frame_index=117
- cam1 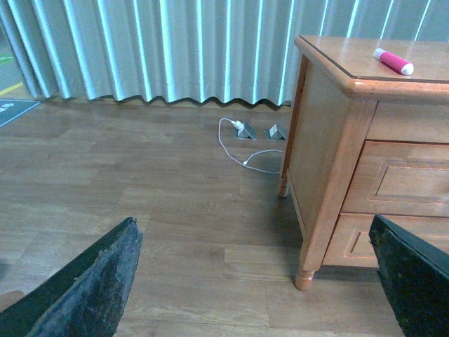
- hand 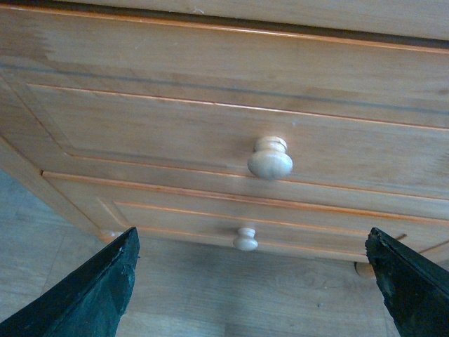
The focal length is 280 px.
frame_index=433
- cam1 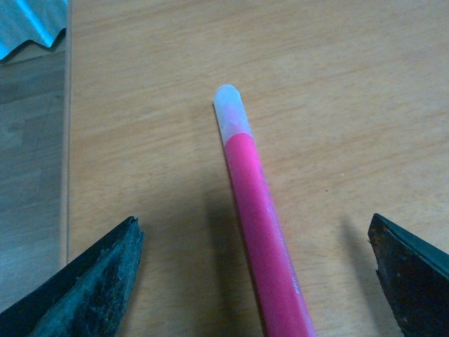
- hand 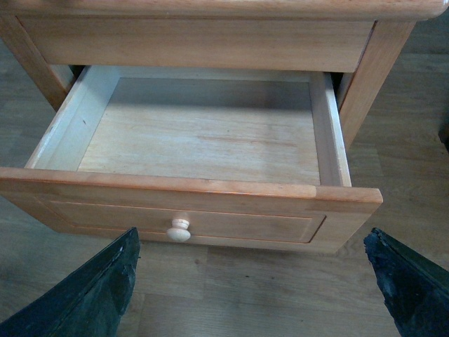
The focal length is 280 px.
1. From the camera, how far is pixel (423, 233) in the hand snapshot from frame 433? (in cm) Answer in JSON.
{"estimate_cm": 62.5}
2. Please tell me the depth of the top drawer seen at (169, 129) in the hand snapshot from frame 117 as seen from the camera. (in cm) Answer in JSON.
{"estimate_cm": 16.3}
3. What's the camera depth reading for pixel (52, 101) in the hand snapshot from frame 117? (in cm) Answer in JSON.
{"estimate_cm": 15.6}
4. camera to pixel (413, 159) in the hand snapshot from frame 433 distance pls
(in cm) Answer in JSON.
{"estimate_cm": 73.3}
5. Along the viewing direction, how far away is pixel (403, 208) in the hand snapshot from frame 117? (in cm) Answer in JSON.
{"estimate_cm": 21.0}
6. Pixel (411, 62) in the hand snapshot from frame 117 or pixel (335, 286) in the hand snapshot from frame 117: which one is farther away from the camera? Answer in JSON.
{"estimate": "pixel (335, 286) in the hand snapshot from frame 117"}
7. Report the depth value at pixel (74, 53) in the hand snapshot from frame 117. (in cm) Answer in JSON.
{"estimate_cm": 12.6}
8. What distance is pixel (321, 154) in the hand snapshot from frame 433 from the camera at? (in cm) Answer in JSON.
{"estimate_cm": 36.5}
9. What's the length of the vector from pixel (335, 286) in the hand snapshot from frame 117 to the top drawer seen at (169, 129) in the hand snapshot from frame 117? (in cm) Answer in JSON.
{"estimate_cm": 40.0}
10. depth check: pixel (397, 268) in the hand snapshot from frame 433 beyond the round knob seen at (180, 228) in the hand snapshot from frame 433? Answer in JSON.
{"estimate": false}
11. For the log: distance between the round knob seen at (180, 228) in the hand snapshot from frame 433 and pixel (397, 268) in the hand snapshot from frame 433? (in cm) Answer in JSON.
{"estimate_cm": 23.0}
